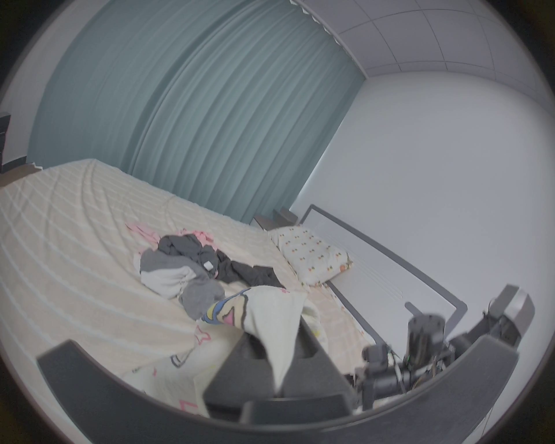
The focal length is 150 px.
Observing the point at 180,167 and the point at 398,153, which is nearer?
the point at 398,153

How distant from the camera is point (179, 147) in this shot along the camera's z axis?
3.510 ft

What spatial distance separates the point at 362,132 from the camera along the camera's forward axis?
1.291 metres

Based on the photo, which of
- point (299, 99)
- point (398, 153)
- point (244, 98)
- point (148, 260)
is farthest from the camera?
point (299, 99)

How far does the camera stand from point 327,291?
930mm

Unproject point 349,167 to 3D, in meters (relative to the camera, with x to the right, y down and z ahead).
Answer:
(0.703, -0.527, 1.319)

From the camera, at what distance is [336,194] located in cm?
135.0

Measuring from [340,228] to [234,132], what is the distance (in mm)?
1255

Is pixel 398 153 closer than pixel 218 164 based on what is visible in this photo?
Yes

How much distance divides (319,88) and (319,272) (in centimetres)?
187.0

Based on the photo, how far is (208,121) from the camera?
1.084 meters

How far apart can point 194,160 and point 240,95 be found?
0.717 m

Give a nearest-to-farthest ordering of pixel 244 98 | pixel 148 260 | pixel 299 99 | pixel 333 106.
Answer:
pixel 148 260 < pixel 244 98 < pixel 299 99 < pixel 333 106

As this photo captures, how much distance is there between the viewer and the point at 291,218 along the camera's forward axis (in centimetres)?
166.3

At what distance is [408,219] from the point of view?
767 mm

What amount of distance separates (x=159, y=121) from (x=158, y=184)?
21.55 inches

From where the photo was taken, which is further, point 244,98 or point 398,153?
point 244,98

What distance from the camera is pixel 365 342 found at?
1.828 ft

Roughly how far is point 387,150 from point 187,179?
1781mm

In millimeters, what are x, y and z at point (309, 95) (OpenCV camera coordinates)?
(350, -1340, 1286)

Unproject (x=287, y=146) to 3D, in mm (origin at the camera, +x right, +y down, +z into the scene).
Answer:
(119, -806, 1496)

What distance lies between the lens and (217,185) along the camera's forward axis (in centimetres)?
137.2

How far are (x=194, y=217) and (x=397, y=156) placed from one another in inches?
61.62
